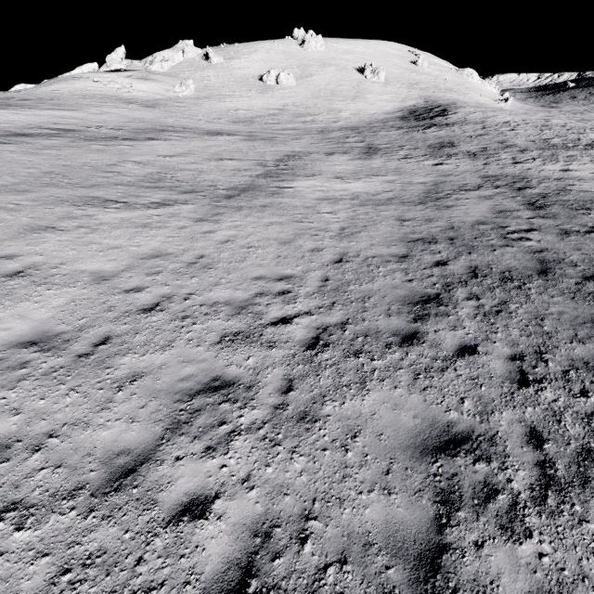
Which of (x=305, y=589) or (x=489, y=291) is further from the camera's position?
(x=489, y=291)

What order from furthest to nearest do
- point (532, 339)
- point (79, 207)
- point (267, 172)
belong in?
point (267, 172) → point (79, 207) → point (532, 339)

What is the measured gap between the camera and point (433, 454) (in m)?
4.55

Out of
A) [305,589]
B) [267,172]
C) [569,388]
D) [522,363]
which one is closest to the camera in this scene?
[305,589]

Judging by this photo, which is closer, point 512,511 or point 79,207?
point 512,511

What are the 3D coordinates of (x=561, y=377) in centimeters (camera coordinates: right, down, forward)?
(512, 156, 576)

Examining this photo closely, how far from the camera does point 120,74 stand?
61.8 m

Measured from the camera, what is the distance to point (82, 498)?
3975 mm

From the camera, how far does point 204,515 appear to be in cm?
389

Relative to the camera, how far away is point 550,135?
3022cm

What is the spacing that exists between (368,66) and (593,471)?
9165cm

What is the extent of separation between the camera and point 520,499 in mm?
4020

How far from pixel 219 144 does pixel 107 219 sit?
17.9m

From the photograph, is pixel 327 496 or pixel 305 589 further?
pixel 327 496

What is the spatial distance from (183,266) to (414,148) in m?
27.0

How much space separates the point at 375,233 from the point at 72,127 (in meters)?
28.2

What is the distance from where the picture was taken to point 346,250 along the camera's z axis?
10586mm

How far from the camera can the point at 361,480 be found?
425 centimetres

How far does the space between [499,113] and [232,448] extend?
59076 millimetres

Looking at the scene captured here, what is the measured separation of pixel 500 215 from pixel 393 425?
1265cm

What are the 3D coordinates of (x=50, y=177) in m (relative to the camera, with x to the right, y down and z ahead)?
(-11.66, -5.64, 14.05)

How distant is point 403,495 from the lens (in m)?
4.09

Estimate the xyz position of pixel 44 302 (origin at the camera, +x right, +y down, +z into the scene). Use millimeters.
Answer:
(-6204, 125, 7285)
